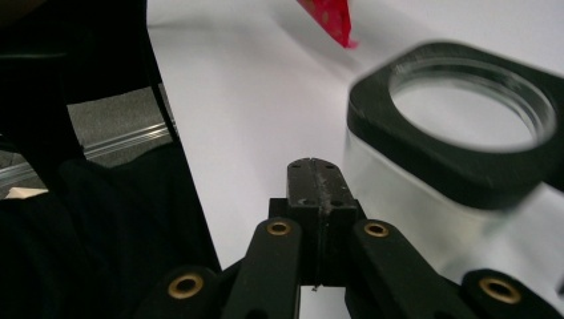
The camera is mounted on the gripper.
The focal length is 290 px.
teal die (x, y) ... Not in frame
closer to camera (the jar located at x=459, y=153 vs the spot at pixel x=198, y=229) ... The jar located at x=459, y=153
